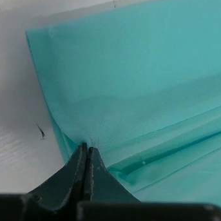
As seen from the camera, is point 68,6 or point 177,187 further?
point 177,187

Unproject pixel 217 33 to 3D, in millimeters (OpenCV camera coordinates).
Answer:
(92, -66, 224)

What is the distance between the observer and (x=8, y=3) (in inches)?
6.29

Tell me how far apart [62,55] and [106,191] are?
0.123 m

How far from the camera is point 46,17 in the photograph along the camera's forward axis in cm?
17.1

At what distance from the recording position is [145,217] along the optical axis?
0.104 ft

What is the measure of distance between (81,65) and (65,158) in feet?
0.252

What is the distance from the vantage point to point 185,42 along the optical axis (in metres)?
0.216

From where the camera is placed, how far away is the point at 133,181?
0.226 metres

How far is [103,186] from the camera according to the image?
0.086 m

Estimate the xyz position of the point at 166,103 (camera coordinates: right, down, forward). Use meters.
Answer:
(0.048, -0.005, 0.222)

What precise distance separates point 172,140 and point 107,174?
150 mm

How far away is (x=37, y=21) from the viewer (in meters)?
0.169

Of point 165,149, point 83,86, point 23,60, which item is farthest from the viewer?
point 165,149

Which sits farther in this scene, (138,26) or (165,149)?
(165,149)

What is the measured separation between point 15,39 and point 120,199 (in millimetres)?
136

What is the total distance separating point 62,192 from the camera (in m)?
0.080

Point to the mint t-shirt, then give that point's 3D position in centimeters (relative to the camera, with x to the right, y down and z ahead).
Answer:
[183,82], at (6.4, -2.4, 22.6)
